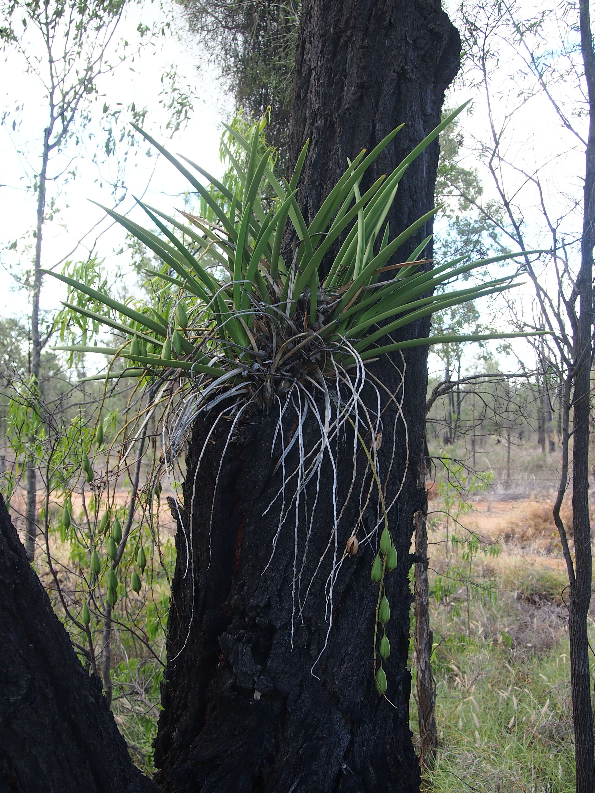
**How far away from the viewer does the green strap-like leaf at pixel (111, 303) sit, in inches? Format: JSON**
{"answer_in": 40.6}

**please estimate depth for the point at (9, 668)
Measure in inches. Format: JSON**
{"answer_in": 30.3}

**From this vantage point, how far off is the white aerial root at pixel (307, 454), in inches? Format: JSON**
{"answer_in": 41.3}

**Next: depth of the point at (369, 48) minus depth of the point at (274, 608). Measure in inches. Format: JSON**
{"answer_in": 10.4}

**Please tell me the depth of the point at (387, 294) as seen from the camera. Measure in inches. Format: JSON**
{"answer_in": 45.4}

